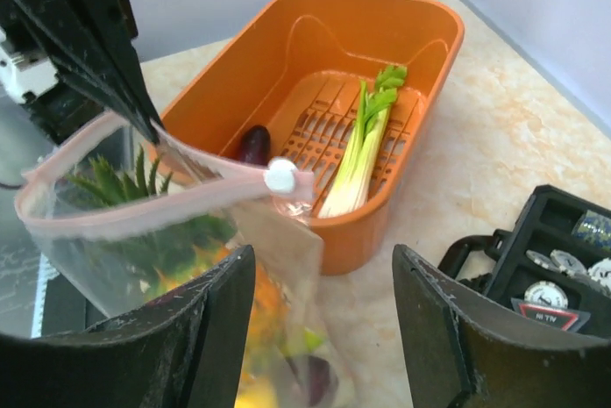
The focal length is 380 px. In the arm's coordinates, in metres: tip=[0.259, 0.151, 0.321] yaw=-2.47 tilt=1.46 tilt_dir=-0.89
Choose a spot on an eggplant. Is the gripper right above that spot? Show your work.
Eggplant: pixel (254, 153)
Where the gripper would land: (343, 380)
Offset right in the picture ≈ -0.118 m
Offset up in the picture ≈ 0.281 m
Picture right, in the arm's axes = (cos(yaw), sin(yaw)) = (cos(-2.47), sin(-2.47)) = (-0.783, -0.622)
Picture up, in the arm's axes = (-sin(yaw), cos(yaw)) = (0.622, -0.783)
Move = offset right · picture right + offset up · picture up = -0.118 · (-0.783, -0.622) + 0.281 · (0.622, -0.783) = (0.267, -0.147) m
Goal = tip + move = (0.259, 0.151) + (0.267, -0.147) = (0.526, 0.004) m
Length of the move = √(0.267² + (-0.147)²) = 0.305 m
Lined up (within 0.02 m)? 0.305 ≥ 0.02, so no
